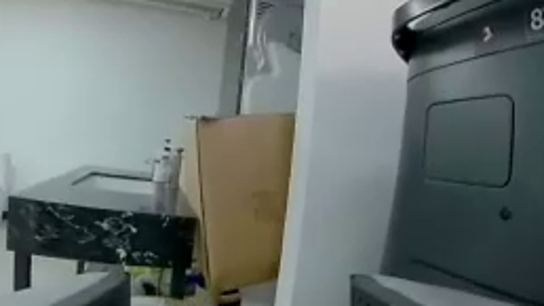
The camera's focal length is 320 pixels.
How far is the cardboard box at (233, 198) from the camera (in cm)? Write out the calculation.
Real size: about 46.5 cm
Edge pixels: (225, 291), (241, 116)
Size in pixels = sqrt((241 - 225)^2 + (291 - 116)^2) = 176 px
Distance from the camera = focal length * real size / size in pixels = 320 * 46.5 / 176 = 84.5 cm
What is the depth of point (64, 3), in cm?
312.5
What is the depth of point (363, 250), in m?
0.715
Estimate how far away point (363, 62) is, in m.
0.760
